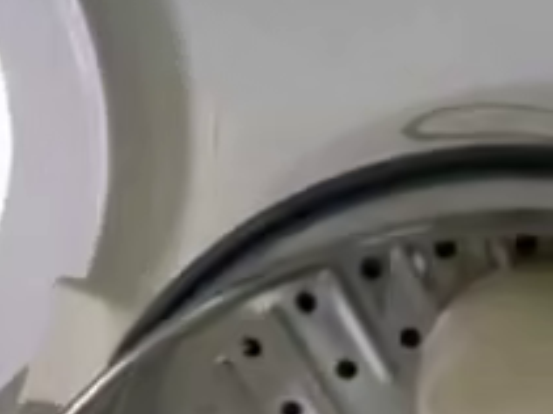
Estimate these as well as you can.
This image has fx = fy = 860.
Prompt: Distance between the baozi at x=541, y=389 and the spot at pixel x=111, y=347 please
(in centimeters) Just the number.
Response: 14.1

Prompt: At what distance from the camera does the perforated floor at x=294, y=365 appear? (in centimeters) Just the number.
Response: 27.5

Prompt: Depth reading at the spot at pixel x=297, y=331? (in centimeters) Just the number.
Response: 27.2

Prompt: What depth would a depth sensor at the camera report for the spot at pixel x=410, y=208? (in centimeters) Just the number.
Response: 20.7

